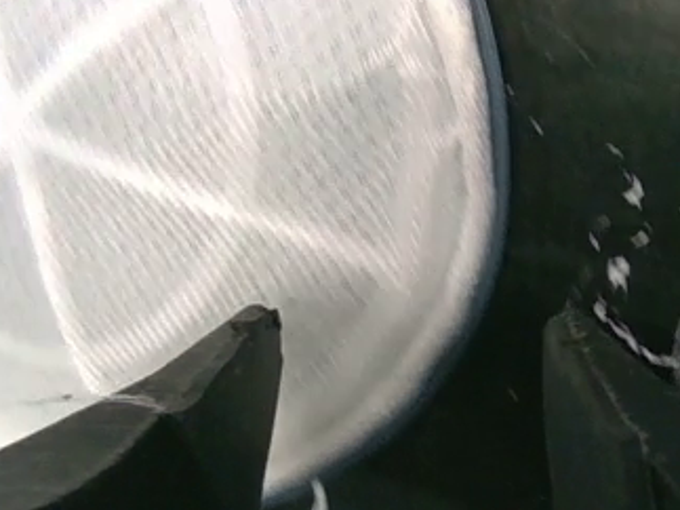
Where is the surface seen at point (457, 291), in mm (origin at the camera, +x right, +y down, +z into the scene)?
(20, 6, 154)

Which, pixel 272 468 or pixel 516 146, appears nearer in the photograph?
pixel 516 146

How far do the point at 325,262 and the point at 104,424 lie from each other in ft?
0.215

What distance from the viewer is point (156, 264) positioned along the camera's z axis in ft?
0.543

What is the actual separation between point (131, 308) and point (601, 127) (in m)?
0.088

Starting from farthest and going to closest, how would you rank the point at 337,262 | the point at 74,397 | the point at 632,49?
the point at 74,397 → the point at 337,262 → the point at 632,49

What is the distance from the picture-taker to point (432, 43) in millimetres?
145

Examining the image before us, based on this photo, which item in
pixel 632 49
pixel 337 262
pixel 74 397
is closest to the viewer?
pixel 632 49

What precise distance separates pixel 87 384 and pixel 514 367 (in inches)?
3.15

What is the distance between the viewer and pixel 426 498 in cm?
17.1

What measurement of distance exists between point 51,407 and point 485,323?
0.088 m

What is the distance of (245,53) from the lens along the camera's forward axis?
6.02 inches

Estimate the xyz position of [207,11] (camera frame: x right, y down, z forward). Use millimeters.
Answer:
(-22, -41, 155)

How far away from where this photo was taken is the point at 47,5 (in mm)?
164

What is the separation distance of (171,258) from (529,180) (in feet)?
0.209

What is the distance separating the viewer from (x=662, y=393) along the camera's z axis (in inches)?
3.98

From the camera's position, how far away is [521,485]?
6.37 inches

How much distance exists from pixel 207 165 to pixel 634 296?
0.245 ft

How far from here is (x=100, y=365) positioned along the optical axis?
0.176m

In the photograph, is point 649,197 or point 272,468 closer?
point 649,197

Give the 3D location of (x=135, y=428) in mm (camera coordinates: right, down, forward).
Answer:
(-20, 17, 95)

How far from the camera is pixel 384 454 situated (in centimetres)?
17.3

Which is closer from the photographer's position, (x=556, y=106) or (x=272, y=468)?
(x=556, y=106)
